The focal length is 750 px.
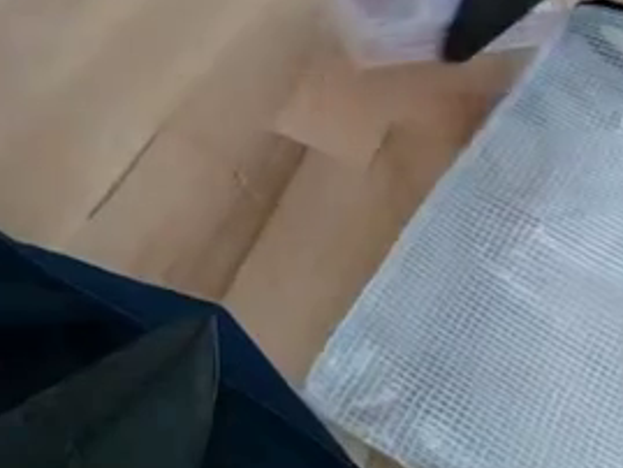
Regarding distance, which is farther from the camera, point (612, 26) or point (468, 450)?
point (612, 26)

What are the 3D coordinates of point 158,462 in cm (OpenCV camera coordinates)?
(-1.7, 2.5, 8.4)

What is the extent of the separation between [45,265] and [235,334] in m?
0.06

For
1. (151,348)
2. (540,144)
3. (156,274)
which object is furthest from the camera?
(540,144)

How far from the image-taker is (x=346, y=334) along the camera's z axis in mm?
265

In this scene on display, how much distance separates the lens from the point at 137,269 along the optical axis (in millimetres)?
272

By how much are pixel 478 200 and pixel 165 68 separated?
144 mm

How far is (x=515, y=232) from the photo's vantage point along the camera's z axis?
0.29 meters

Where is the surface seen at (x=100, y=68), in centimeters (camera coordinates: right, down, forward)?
(-8.8, -7.0, 32.0)

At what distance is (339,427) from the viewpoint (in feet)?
0.81

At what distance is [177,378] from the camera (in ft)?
0.29

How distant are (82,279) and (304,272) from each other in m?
0.10

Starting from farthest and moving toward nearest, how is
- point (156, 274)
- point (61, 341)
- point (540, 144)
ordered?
point (540, 144)
point (156, 274)
point (61, 341)

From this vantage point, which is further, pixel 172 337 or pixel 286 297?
pixel 286 297

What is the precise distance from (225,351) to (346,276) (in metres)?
0.10

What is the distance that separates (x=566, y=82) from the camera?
0.34m

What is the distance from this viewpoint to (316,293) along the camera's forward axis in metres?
0.28

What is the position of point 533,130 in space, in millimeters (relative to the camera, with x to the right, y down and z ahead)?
(98, -45, 322)

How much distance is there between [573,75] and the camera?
0.34 meters

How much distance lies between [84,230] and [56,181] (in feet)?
0.08

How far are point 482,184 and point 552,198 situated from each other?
30 mm

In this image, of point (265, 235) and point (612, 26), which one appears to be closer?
point (265, 235)

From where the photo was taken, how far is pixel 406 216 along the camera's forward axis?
0.30 meters
